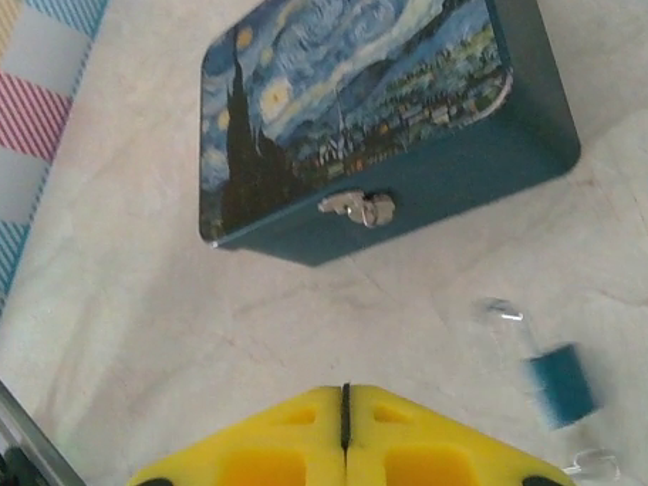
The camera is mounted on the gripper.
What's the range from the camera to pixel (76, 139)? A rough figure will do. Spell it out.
Sixty-four centimetres.
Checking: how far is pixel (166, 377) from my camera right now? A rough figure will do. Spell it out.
Forty-one centimetres.
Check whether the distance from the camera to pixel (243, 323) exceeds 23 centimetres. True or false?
True.
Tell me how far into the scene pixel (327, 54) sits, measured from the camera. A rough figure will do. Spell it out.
Twenty-five centimetres.
